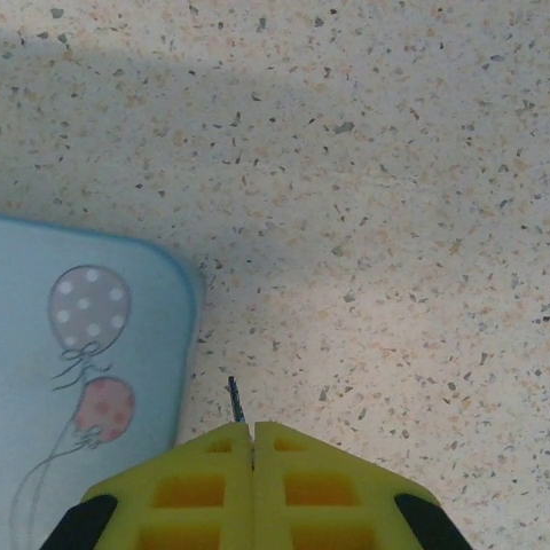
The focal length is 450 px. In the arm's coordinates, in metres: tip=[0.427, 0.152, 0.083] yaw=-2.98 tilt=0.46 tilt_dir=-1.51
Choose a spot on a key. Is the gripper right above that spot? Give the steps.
Key: at (235, 401)
Where the gripper would land: (243, 376)
Offset right in the image ≈ -0.002 m
Offset up in the image ≈ -0.009 m
Image right, in the arm's axes = (cos(yaw), sin(yaw)) = (cos(-2.98), sin(-2.98)) = (-0.987, -0.161)
Image up, in the arm's axes = (-sin(yaw), cos(yaw)) = (0.161, -0.987)
Move = offset right · image right + offset up · image up = -0.002 · (-0.987, -0.161) + (-0.009) · (0.161, -0.987) = (0.001, 0.009) m
Goal = tip + move = (0.427, 0.152) + (0.001, 0.009) = (0.428, 0.161) m
Length of the move = √(0.001² + 0.009²) = 0.009 m
Lined up (within 0.02 m)? 0.009 < 0.02, so yes
